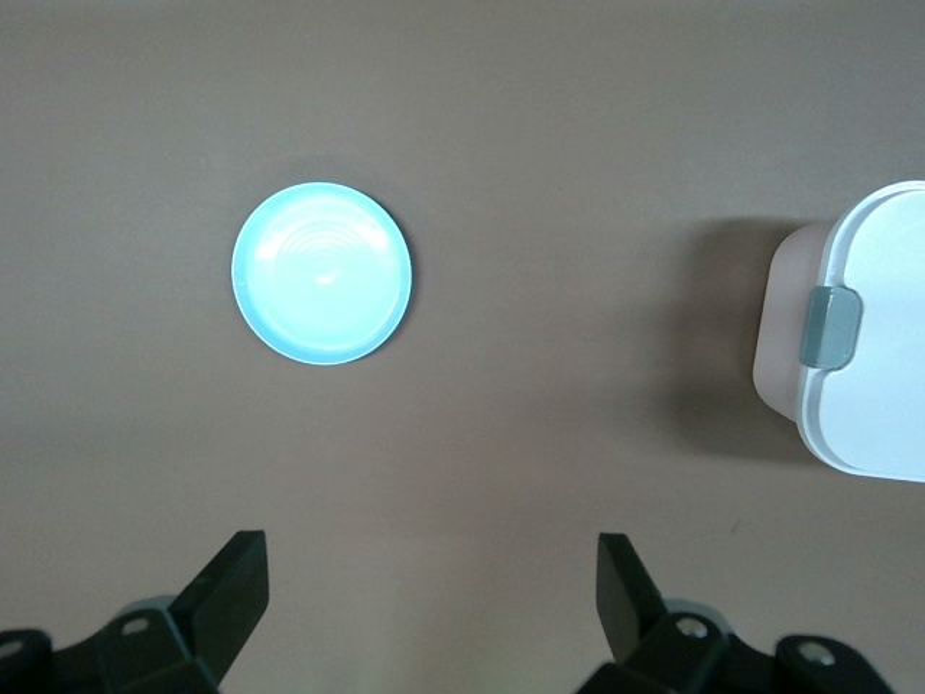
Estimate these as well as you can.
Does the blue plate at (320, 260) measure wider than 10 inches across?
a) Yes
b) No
b
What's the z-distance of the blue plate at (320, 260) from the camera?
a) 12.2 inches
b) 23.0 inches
b
